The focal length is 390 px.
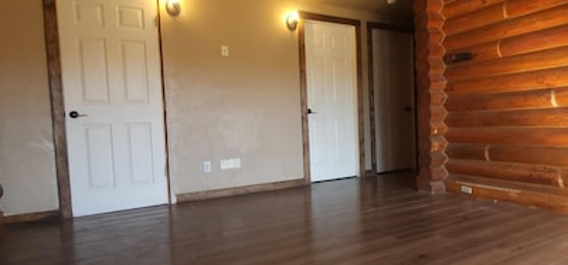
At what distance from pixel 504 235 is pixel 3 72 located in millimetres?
4144

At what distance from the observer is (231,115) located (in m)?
4.52

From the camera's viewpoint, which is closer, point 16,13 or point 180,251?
point 180,251

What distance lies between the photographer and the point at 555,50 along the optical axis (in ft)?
9.62

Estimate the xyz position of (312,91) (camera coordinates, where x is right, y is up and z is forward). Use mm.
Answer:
(381, 519, 4962)

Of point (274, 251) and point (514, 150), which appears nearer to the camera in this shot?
point (274, 251)

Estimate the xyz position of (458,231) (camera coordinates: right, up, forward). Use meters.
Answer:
(1.22, -0.70, 2.59)

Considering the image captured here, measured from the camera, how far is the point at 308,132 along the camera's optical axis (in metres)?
4.91

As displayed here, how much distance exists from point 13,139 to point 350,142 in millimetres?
3513

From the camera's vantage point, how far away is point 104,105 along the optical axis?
3.99 meters

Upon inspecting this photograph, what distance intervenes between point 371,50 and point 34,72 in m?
3.74

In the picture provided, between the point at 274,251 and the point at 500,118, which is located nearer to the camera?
the point at 274,251

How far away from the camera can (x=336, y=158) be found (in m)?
5.16

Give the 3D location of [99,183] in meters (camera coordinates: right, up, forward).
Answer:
(-1.67, -0.47, 3.98)

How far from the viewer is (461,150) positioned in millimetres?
3847

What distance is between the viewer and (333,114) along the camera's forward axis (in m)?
5.12

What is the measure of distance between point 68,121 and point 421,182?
11.3 ft

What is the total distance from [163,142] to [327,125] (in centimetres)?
199

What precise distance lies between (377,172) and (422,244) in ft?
10.2

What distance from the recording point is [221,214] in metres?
3.63

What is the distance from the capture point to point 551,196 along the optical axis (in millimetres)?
2952

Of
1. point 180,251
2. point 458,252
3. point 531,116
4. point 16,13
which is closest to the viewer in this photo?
point 458,252

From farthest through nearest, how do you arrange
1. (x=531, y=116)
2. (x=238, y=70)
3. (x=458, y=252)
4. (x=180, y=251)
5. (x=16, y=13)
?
(x=238, y=70), (x=16, y=13), (x=531, y=116), (x=180, y=251), (x=458, y=252)
